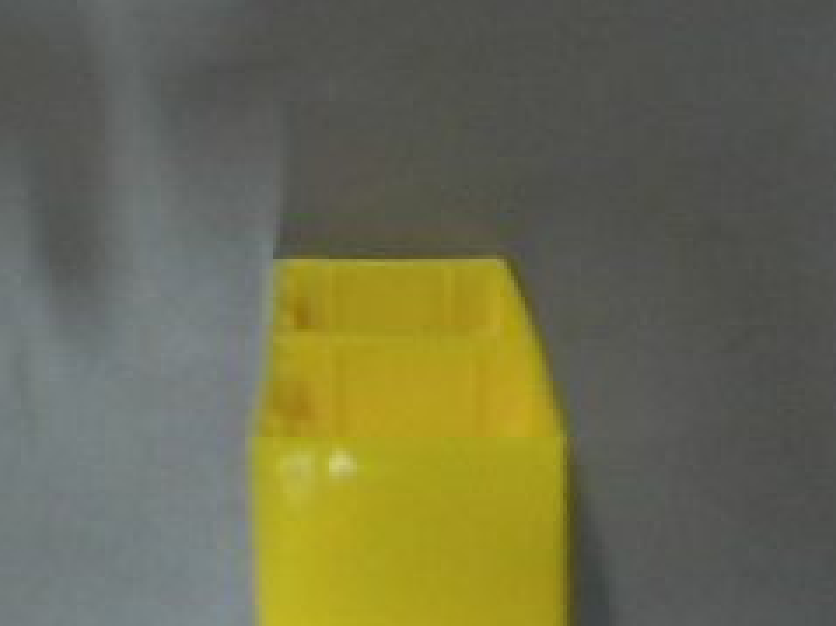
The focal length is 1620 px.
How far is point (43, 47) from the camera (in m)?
0.204
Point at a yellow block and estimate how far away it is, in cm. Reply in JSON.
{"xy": [407, 449], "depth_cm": 15.5}
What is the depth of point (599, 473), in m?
0.212
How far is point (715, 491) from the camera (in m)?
0.212
